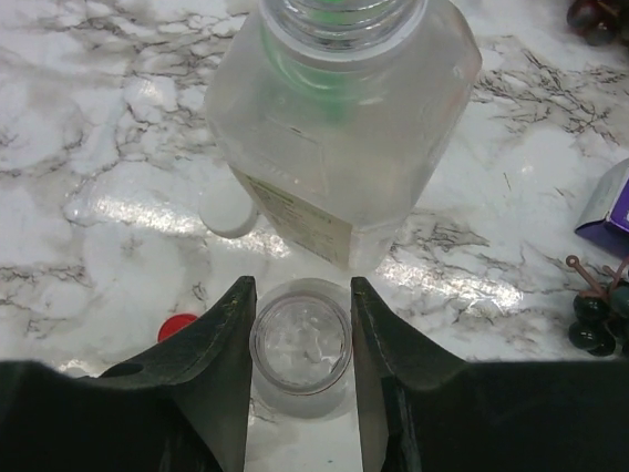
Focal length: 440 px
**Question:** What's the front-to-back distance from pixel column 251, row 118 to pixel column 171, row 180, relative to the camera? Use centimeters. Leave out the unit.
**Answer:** 19.1

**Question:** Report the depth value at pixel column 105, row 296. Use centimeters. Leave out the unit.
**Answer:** 30.8

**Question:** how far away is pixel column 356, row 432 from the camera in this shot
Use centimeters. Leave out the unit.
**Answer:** 28.1

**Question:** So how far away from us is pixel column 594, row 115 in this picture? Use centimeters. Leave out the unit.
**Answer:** 31.1

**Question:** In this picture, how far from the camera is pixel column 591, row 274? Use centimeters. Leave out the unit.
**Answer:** 29.0

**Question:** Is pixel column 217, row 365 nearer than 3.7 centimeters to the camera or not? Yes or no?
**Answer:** no

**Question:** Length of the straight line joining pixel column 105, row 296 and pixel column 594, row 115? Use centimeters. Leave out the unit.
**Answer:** 37.6

